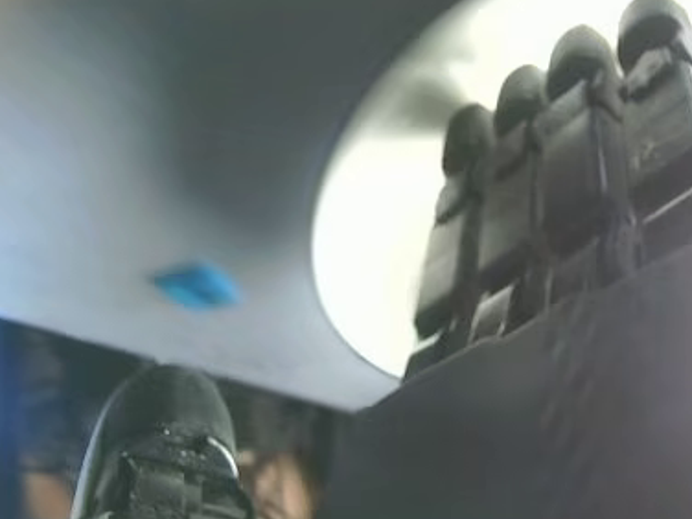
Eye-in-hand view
distance camera to the point at (x=218, y=157): 234 mm
depth difference (the point at (x=304, y=369) farther than the point at (x=304, y=157)): 326 mm
the point at (x=23, y=197) farther than the point at (x=155, y=89) by: 44 mm
range to the point at (x=24, y=242): 269 mm
